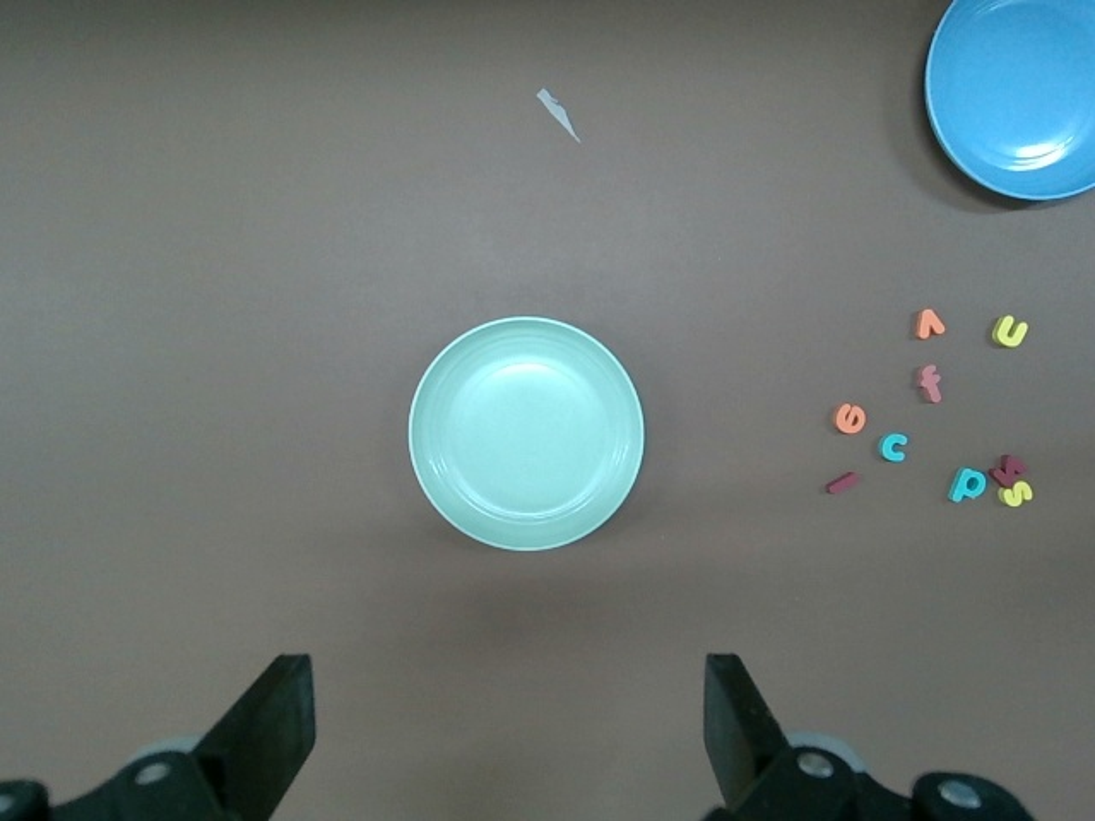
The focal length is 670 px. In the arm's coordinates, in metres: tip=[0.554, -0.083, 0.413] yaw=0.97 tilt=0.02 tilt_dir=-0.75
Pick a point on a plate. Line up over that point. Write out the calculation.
Plate: at (526, 411)
Going straight down, the gripper lands at: (542, 437)
Gap right in the image ≈ -0.014 m
Gap up in the image ≈ 0.023 m
Image right, in the arm's axes = (cos(yaw), sin(yaw)) = (cos(0.97), sin(0.97)) = (0.565, 0.825)
Image up, in the arm's axes = (-sin(yaw), cos(yaw)) = (-0.825, 0.565)
Move = gap right × image right + gap up × image up = -0.014 × (0.565, 0.825) + 0.023 × (-0.825, 0.565) = (-0.027, 0.001) m
Target = tip + move = (0.554, -0.083) + (-0.027, 0.001) = (0.527, -0.082) m
Distance to move = √((-0.027)² + 0.001²) = 0.027 m
Already lined up (within 0.02 m)? 0.027 ≥ 0.02, so no
